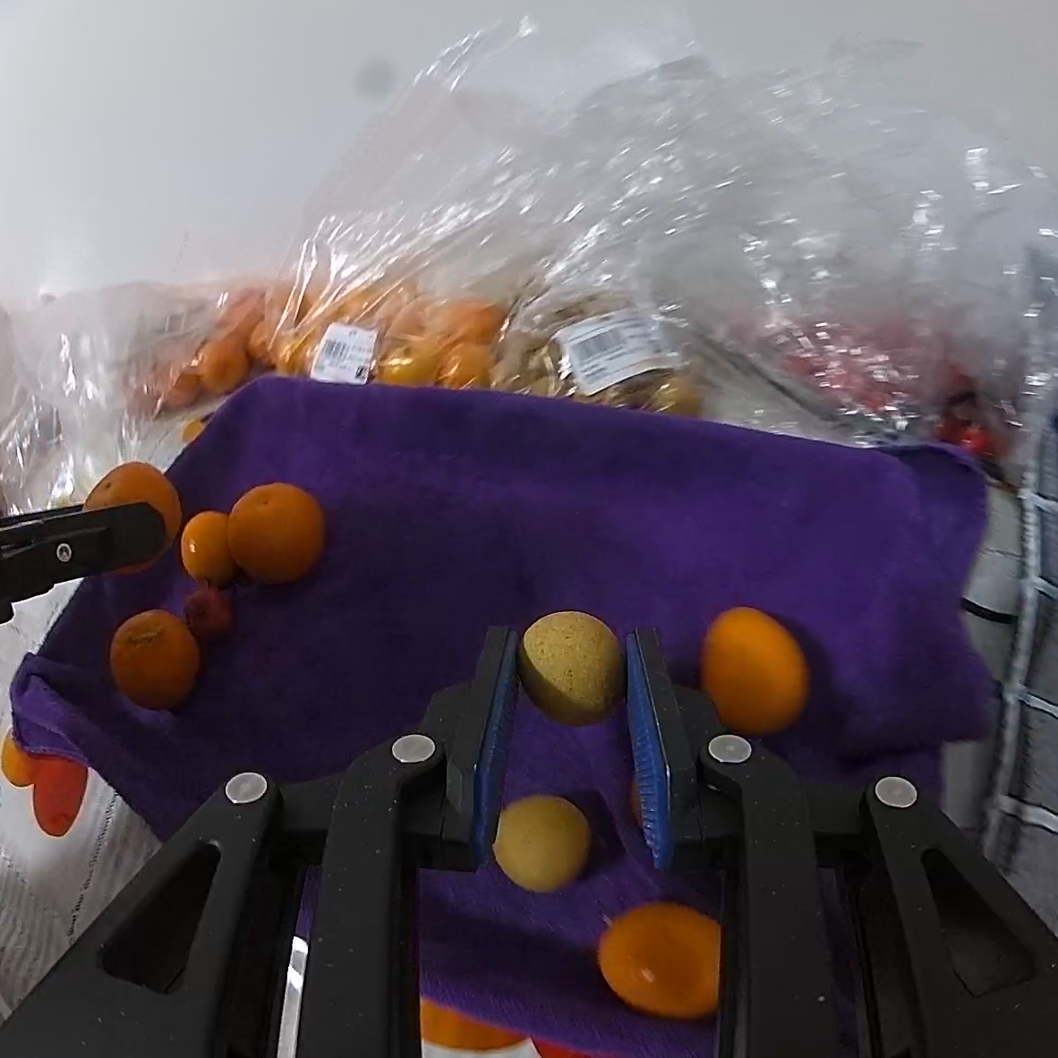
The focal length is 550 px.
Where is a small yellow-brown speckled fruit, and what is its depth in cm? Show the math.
Position in the image: (570, 667)
Endpoints: (571, 611), (571, 725)
Size in pixels = 725 - 611 = 114 px
Actual size: about 2.5 cm
Depth = focal length * actual size / size in pixels = 550 * 2.5 / 114 = 12.1 cm
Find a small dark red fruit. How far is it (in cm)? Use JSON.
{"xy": [208, 611], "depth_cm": 18.7}
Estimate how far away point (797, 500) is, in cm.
19.8
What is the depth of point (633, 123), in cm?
25.3
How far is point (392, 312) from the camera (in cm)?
29.4
